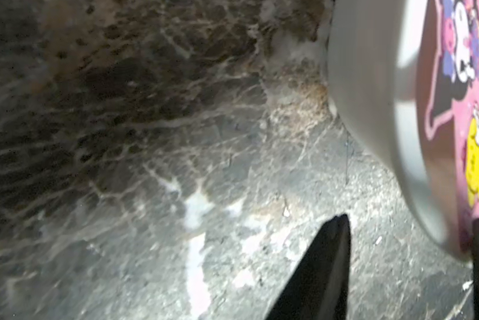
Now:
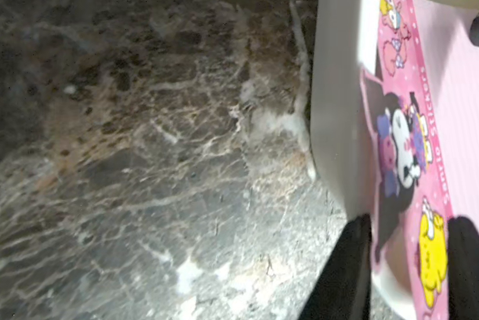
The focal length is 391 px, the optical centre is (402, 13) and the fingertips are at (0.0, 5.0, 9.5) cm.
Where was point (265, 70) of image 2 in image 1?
out of view
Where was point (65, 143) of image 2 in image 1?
[62, 44]
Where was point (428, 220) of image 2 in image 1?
[477, 127]
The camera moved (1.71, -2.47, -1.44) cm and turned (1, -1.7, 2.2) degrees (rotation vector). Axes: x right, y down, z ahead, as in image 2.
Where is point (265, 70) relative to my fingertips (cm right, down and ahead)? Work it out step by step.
Same point in image 1: out of view, so can't triangulate
Depth by eye ~ 15.2 cm
Right of the camera = (x - centre x) * depth / focal length = (265 - 402) * 15.2 / 391 = -5.3 cm
Down from the camera = (y - centre y) * depth / focal length = (70 - 13) * 15.2 / 391 = 2.2 cm
Offset = (right, down, depth) - fingertips = (-5.3, 2.2, 15.2) - (0.0, 5.0, 9.5) = (-5.3, -2.8, 5.7) cm
Would closing now pinch that exact spot? no
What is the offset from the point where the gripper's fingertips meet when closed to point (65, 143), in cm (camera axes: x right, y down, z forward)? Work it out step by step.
Same point in image 1: (62, 44)
Lens distortion: small
Without the rotation = (62, 44) rotated by (-1, 1.7, -2.2) degrees = (83, 63)
Shift in y = 63 - 143 = -80 px
Pixels from centre = 63 - 13 = 50 px
Depth = (focal length * move down - pixels from centre * move ahead) / shift = (391 * (-2.47) - 50 * (-1.44)) / (-80) = (-965.77 - (-72)) / (-80) = -893.77 / (-80) = 11.2 cm
Right of the camera ~ -9.7 cm
Down from the camera ~ 3.5 cm
Offset = (right, down, depth) - fingertips = (-9.7, 3.5, 11.2) - (0.0, 5.0, 9.5) = (-9.7, -1.5, 1.7) cm
Would closing now pinch that exact spot? no
